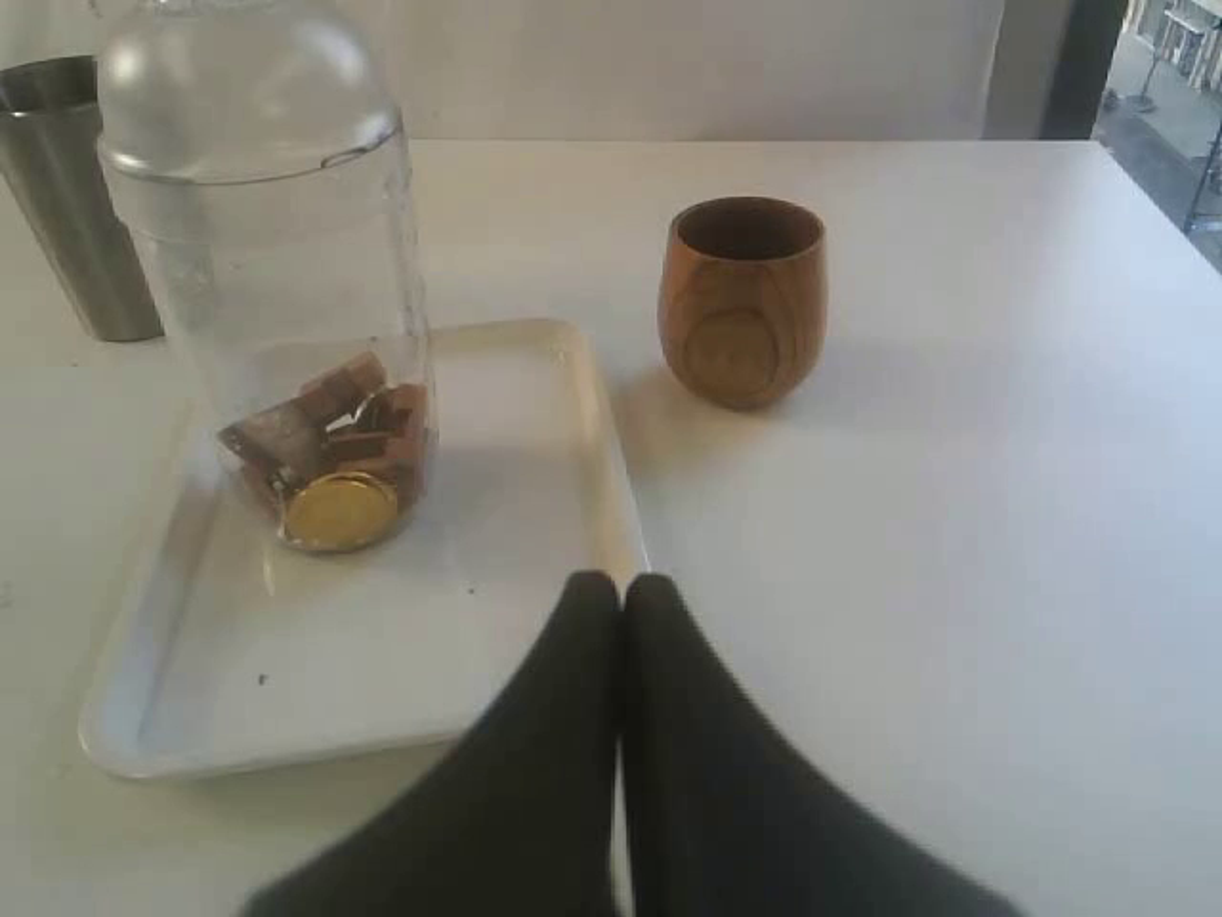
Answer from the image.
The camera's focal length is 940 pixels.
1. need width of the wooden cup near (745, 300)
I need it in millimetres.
78
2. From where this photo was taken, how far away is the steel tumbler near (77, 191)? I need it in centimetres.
46
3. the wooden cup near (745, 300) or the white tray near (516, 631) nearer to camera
white tray
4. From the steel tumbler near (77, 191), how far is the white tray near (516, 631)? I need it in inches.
12
